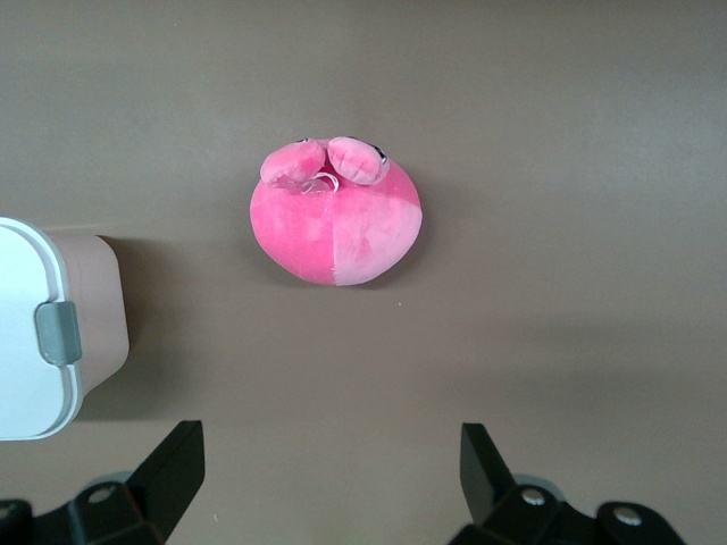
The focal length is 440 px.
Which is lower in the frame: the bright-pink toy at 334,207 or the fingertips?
the fingertips
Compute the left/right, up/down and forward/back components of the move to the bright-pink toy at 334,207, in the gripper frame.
left: 1.7 cm; up: 9.3 cm; forward: 26.7 cm
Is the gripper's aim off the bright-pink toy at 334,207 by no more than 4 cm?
nope
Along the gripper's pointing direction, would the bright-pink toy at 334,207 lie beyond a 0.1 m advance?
yep
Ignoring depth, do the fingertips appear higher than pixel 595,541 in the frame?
yep
